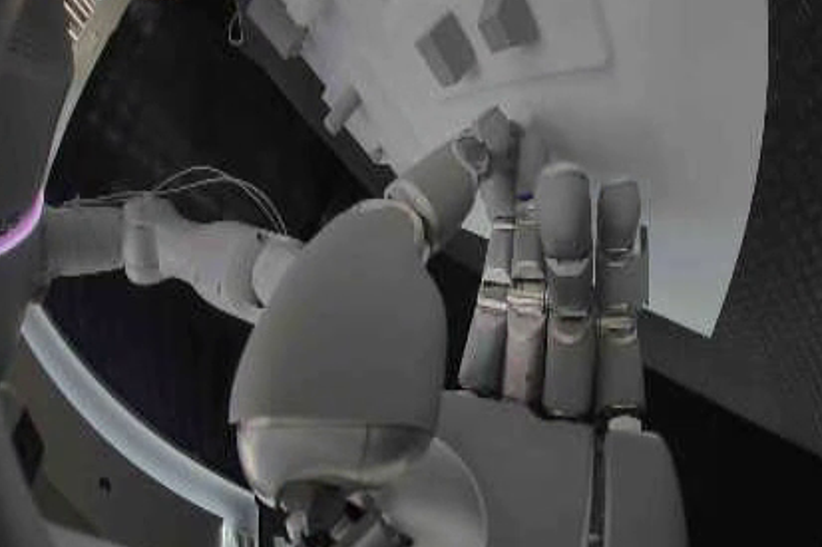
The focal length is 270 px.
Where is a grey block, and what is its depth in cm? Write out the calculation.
Location: (446, 50)
Opposite edges: (432, 25), (464, 76)
Apparent size = √((464 - 432)² + (76 - 25)²) = 60 px
Real size ≈ 2.1 cm
Depth = focal length × real size / apparent size = 270 × 2.1 / 60 = 9.4 cm
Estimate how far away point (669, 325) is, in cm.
16.1
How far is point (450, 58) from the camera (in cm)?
10.1
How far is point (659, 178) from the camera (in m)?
0.095
